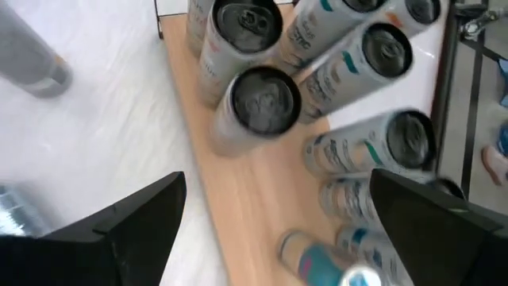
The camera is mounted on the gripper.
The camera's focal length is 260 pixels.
- To move the black-topped can @ (x=389, y=142) farther from the frame's centre, would a right or left pan of the camera help?
- Left
- If a conveyor moved the black-topped can @ (x=389, y=142) sideways until it reached the gripper, would it carry the black-topped can @ (x=389, y=142) left or right in the camera image?
- Left
